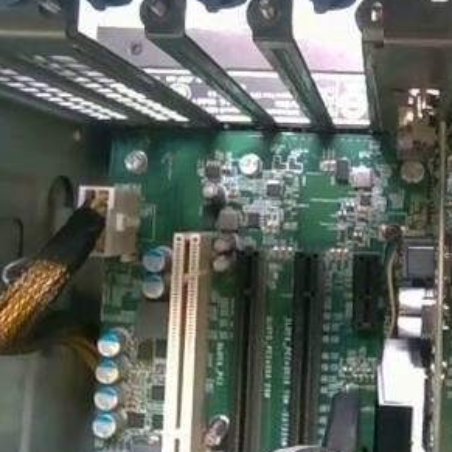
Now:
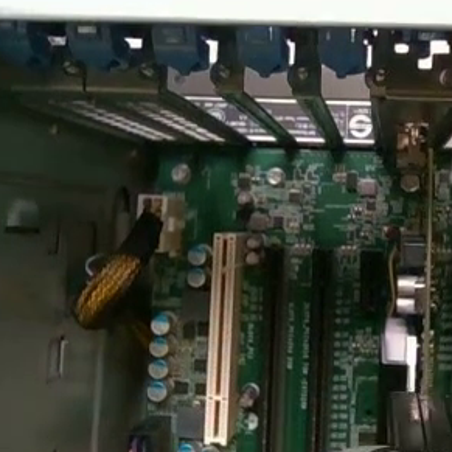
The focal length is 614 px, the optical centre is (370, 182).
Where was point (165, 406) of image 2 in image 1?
[115, 442]
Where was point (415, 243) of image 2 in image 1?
[421, 245]
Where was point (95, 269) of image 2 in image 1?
[11, 279]
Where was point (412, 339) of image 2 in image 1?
[418, 366]
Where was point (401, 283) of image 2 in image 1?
[404, 296]
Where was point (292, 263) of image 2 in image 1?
[270, 269]
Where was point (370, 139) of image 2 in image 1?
[365, 119]
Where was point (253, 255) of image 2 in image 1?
[223, 260]
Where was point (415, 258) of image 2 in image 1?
[421, 265]
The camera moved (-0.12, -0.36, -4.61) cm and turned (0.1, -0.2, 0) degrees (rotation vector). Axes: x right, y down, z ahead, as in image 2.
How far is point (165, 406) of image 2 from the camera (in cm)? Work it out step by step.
In image 1: (115, 442)
Lens distortion: small
Corrected for the turn = (115, 442) rotated by (-0.1, 0.2, 0) degrees = (117, 443)
Shift in x = 117 - 165 = -48 px
Pixels from centre = 117 - 370 = -253 px
Depth = (focal length * move right - pixels from centre * move ahead) / shift = (614 * (-0.12) - (-253) * (-4.61)) / (-48) = (-73.68 - 1166.33) / (-48) = -1240.01 / (-48) = 25.8 cm
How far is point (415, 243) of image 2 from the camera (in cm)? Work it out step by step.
In image 1: (421, 245)
Lens distortion: small
Corrected for the turn = (421, 245) rotated by (-0.1, 0.2, 0) degrees = (423, 246)
Shift in x = 423 - 415 = 8 px, too small to triangulate
Depth by eye: about 20.2 cm
